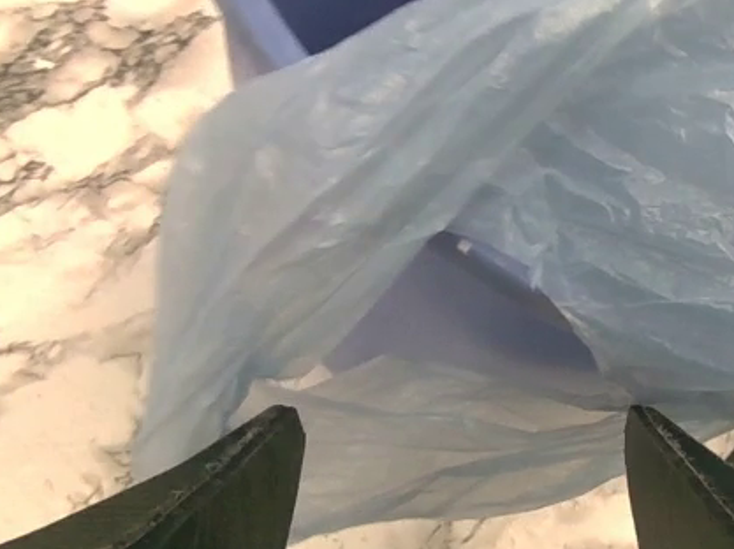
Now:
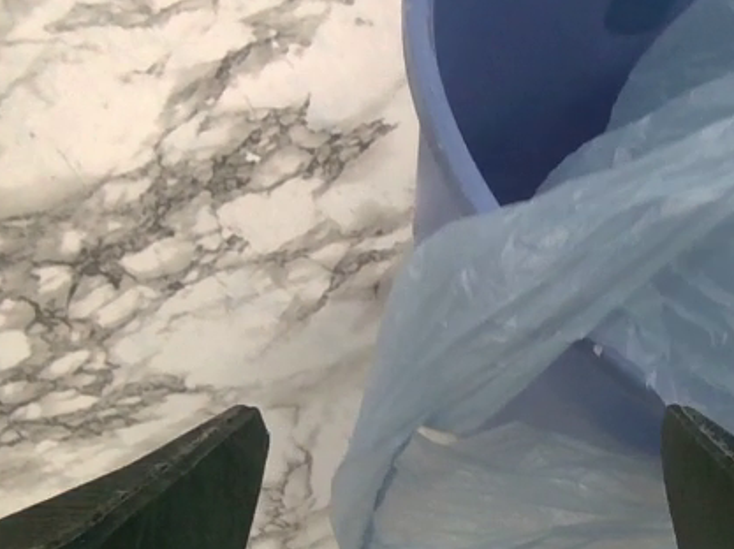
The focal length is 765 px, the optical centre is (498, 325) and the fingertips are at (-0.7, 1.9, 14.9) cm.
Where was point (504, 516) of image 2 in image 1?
[377, 467]
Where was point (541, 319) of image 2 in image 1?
[380, 209]
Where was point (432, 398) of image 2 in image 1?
[242, 336]
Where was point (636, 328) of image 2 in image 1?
[513, 211]
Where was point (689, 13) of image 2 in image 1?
out of view
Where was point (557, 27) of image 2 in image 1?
out of view
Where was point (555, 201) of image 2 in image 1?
[381, 36]
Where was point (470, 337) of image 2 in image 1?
[281, 245]
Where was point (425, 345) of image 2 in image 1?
[221, 264]
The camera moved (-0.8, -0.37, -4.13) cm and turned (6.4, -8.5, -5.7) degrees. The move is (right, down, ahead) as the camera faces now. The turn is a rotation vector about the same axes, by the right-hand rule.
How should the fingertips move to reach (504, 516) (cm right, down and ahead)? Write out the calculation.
In image 1: (377, 467)
Lens distortion: small
Corrected for the turn = (377, 467) rotated by (-6.4, 8.5, 5.7) degrees = (472, 548)
Disparity in x = 472 − 504 = -32 px
Pixels from centre = 472 − 498 = -26 px
Depth = (focal length × move right − pixels from centre × move ahead) ÷ disparity = (765 × (-0.8) − (-26) × (-4.13)) ÷ (-32) = (-612 − 107.38) ÷ (-32) = -719.38 ÷ (-32) = 22.5 cm
Right of the camera = (x − centre x) × depth ÷ focal length = (504 − 498) × 22.5 ÷ 765 = 0.2 cm
Down from the camera = (y − centre y) × depth ÷ focal length = (516 − 325) × 22.5 ÷ 765 = 5.6 cm
From the fingertips = (right, down, depth) − fingertips = (0.2, 5.6, 22.5) − (-0.7, 1.9, 14.9) = (0.9, 3.7, 7.6) cm
Would closing now pinch that exact spot? no
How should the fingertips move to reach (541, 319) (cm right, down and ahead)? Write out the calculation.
In image 1: (380, 209)
Lens distortion: small
Corrected for the turn = (380, 209) rotated by (-6.4, 8.5, 5.7) degrees = (503, 291)
Disparity in x = 503 − 541 = -38 px
Pixels from centre = 503 − 498 = 5 px
Depth = (focal length × move right − pixels from centre × move ahead) ÷ disparity = (765 × (-0.8) − 5 × (-4.13)) ÷ (-38) = (-612 − (-20.65)) ÷ (-38) = -591.35 ÷ (-38) = 15.6 cm
Right of the camera = (x − centre x) × depth ÷ focal length = (541 − 498) × 15.6 ÷ 765 = 0.9 cm
Down from the camera = (y − centre y) × depth ÷ focal length = (319 − 325) × 15.6 ÷ 765 = -0.1 cm
From the fingertips = (right, down, depth) − fingertips = (0.9, -0.1, 15.6) − (-0.7, 1.9, 14.9) = (1.6, -2.0, 0.7) cm
Would closing now pinch that exact spot? no
